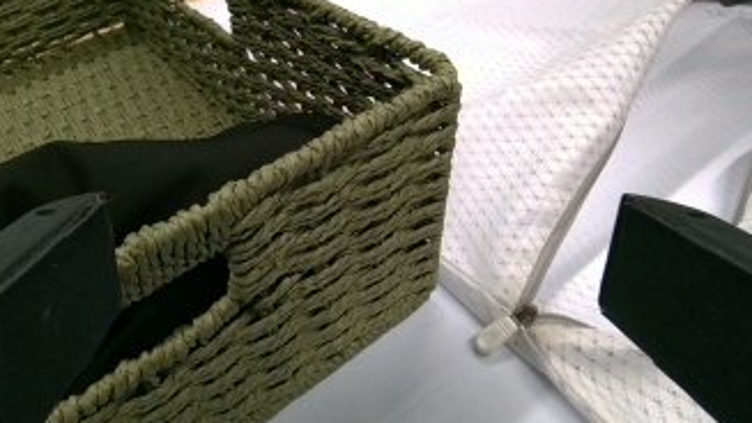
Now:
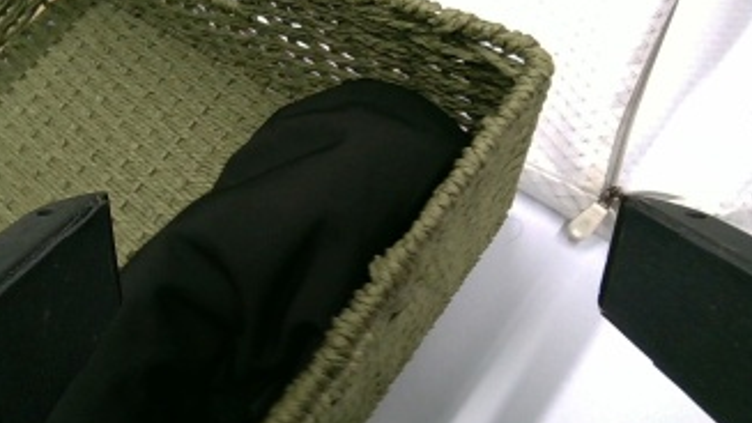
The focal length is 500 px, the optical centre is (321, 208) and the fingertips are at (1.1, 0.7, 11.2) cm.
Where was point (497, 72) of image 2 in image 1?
[410, 84]
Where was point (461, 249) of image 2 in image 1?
[356, 291]
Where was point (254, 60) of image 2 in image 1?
[241, 105]
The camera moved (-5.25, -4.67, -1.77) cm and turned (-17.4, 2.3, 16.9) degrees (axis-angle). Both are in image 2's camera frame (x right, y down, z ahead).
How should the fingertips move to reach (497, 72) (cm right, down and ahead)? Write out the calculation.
Match in image 1: (410, 84)
Lens distortion: small
Corrected for the turn = (410, 84) rotated by (17.4, -2.3, -16.9) degrees = (331, -115)
Parallax in y = -115 - 72 = -187 px
Pixels from centre = -115 - 208 = -323 px
Depth = (focal length * move down - pixels from centre * move ahead) / parallax = (500 * (-4.67) - (-323) * (-1.77)) / (-187) = (-2335 - 571.71) / (-187) = -2906.71 / (-187) = 15.5 cm
Right of the camera = (x - centre x) * depth / focal length = (497 - 321) * 15.5 / 500 = 5.5 cm
Down from the camera = (y - centre y) * depth / focal length = (72 - 208) * 15.5 / 500 = -4.2 cm
Offset = (right, down, depth) - fingertips = (5.5, -4.2, 15.5) - (1.1, 0.7, 11.2) = (4.4, -4.9, 4.3) cm
Would closing now pinch that exact spot? no
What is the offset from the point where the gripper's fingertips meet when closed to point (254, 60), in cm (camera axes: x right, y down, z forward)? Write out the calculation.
Match in image 1: (241, 105)
Lens distortion: small
Corrected for the turn = (241, 105) rotated by (17.4, -2.3, -16.9) degrees = (156, -33)
Parallax in x = 156 - 254 = -98 px
Pixels from centre = 156 - 321 = -165 px
Depth = (focal length * move right - pixels from centre * move ahead) / parallax = (500 * (-5.25) - (-165) * (-1.77)) / (-98) = (-2625 - 292.05) / (-98) = -2917.05 / (-98) = 29.8 cm
Right of the camera = (x - centre x) * depth / focal length = (254 - 321) * 29.8 / 500 = -4.0 cm
Down from the camera = (y - centre y) * depth / focal length = (60 - 208) * 29.8 / 500 = -8.8 cm
Offset = (right, down, depth) - fingertips = (-4.0, -8.8, 29.8) - (1.1, 0.7, 11.2) = (-5.1, -9.5, 18.6) cm
Would closing now pinch that exact spot? no
